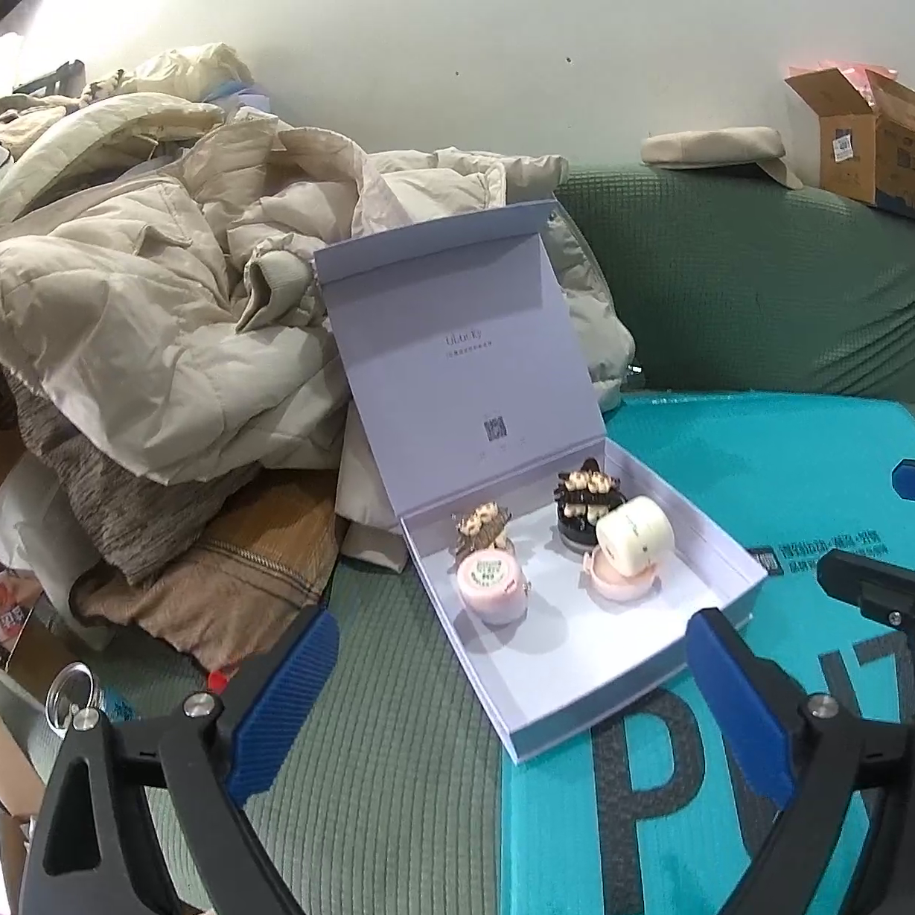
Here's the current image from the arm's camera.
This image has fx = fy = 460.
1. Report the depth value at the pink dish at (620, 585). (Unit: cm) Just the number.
35.4
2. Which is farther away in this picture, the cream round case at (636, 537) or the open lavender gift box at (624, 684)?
cream round case
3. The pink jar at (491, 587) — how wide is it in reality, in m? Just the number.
0.048
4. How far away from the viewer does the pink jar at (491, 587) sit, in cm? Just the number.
32.1
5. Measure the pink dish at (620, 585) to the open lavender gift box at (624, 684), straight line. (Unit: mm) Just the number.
97
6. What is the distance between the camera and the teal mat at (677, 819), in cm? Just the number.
22.4
